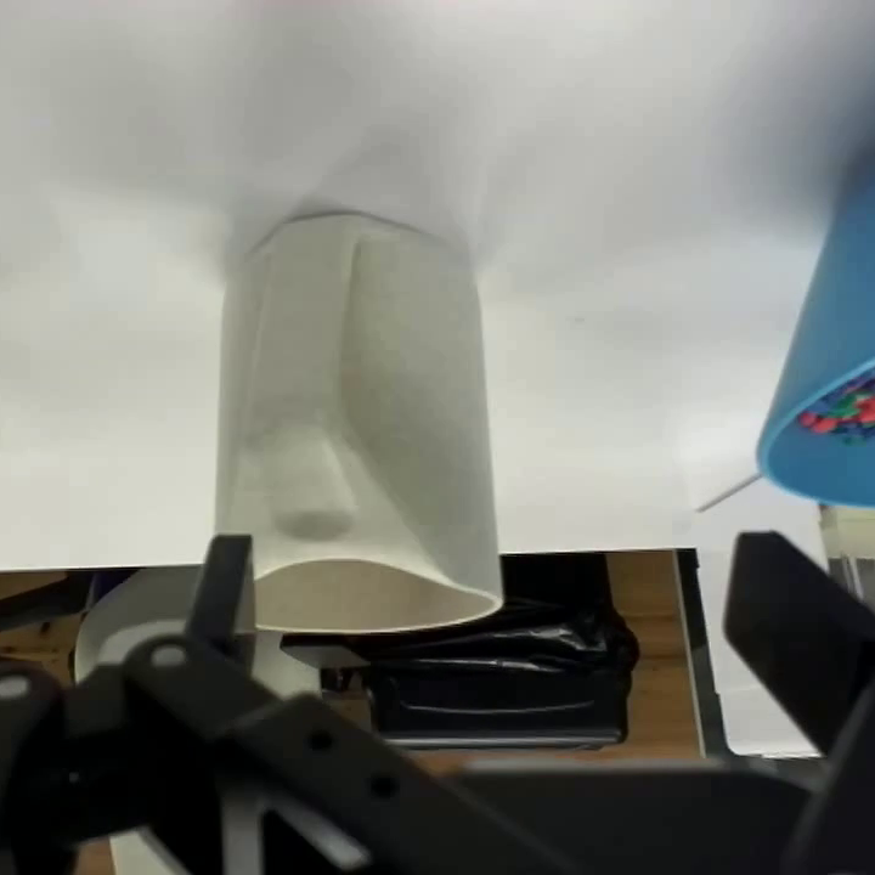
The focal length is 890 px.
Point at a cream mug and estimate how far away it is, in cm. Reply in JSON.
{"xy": [382, 401], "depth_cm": 20.5}
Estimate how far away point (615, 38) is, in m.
0.19
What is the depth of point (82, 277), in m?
0.27
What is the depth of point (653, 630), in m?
1.96
